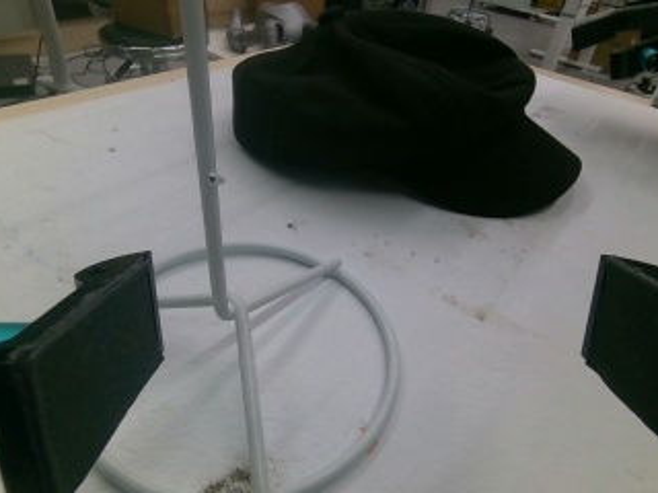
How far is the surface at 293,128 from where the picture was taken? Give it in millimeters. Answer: 305 millimeters
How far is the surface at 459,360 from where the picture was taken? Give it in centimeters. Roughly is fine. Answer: 21 centimeters
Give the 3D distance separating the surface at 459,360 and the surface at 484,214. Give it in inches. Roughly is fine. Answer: 5 inches
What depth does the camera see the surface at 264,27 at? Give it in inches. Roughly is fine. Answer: 62 inches
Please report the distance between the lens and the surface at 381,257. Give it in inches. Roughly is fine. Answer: 10 inches
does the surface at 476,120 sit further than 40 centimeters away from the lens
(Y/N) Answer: N
